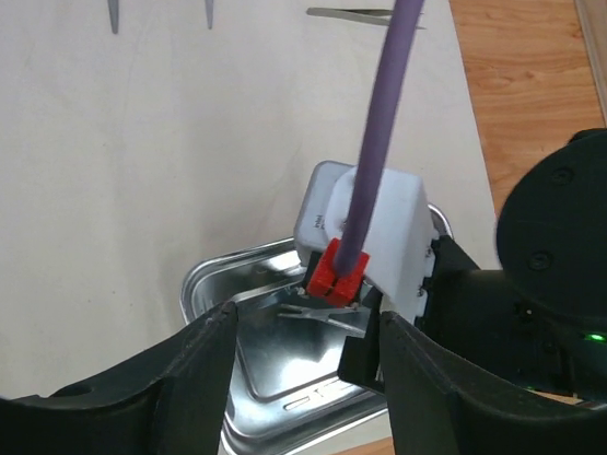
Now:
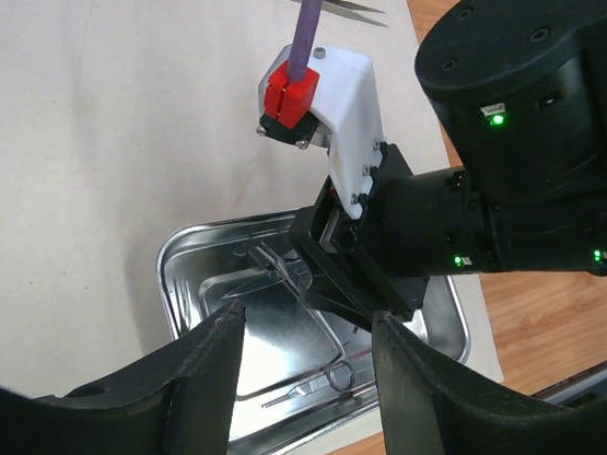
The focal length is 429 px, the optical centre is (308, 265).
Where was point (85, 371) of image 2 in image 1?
hidden
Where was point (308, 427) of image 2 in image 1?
[321, 428]
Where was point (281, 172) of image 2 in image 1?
[306, 191]
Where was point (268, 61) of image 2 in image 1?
[296, 83]
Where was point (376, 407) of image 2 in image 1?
[386, 412]
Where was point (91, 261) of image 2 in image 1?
[135, 282]
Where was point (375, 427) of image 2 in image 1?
[386, 430]
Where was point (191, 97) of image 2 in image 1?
[222, 127]
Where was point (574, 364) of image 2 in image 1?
out of view
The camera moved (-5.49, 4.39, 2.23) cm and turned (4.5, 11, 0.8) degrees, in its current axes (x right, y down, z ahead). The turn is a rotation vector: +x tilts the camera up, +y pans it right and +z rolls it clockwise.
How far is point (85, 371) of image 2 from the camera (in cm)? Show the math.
Same point in image 1: hidden, so can't triangulate
Estimated depth ≈ 27.2 cm
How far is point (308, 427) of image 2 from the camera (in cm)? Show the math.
Same point in image 1: (321, 428)
Lens distortion: small
With the camera's turn undone = (321, 428) rotated by (-4.5, -11, -0.8) degrees = (240, 471)
Disparity in x = 240 - 308 = -68 px
Pixels from centre = 240 - 308 = -68 px
Depth = (focal length × move right - pixels from centre × move ahead) / disparity = (429 × (-5.49) - (-68) × 2.23) / (-68) = (-2355.21 - (-151.64)) / (-68) = -2203.57 / (-68) = 32.4 cm
